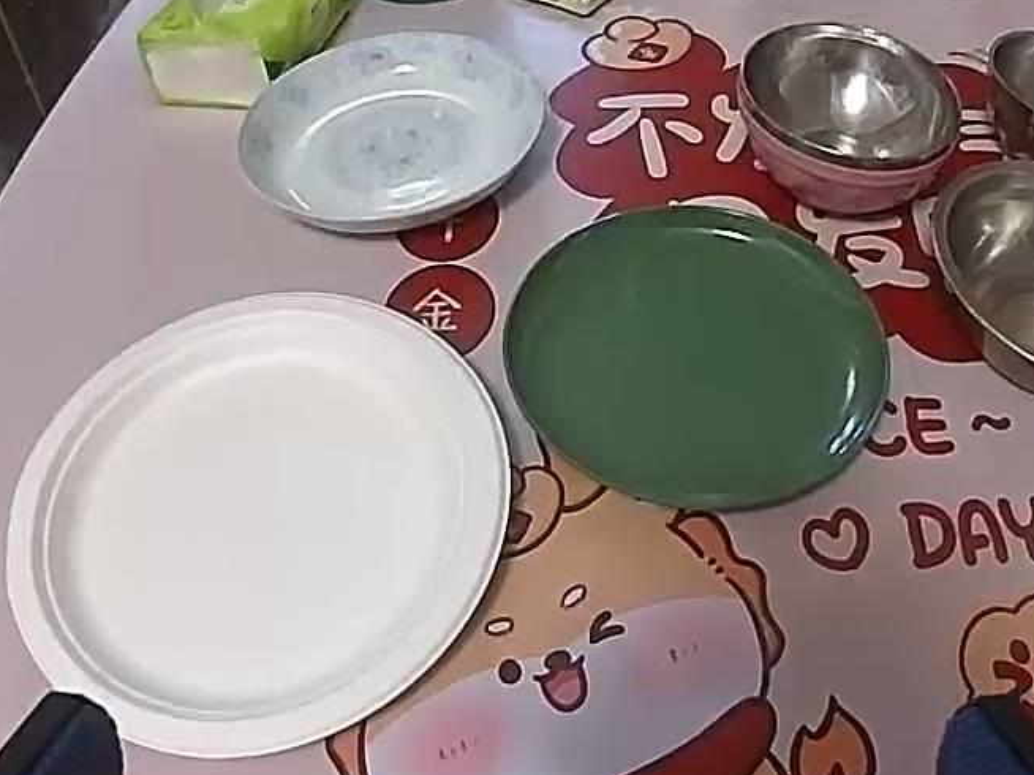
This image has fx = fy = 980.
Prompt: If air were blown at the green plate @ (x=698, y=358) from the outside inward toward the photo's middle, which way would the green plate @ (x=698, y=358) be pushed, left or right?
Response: Left

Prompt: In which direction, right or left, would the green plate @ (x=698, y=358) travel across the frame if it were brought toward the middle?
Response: Left

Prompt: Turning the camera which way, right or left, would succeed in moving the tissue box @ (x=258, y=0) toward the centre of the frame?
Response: Left

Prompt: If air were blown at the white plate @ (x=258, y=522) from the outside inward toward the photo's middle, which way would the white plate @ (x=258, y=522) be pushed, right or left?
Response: Right

